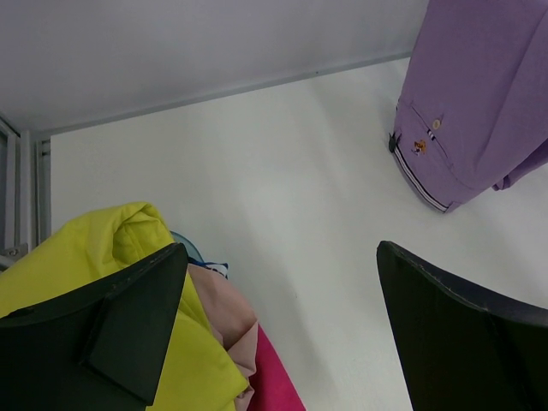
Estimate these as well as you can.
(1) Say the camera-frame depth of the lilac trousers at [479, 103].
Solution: Depth: 40.2 centimeters.
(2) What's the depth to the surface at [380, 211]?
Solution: That's 57.1 centimeters.
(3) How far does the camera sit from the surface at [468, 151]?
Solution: Approximately 43.2 centimeters.
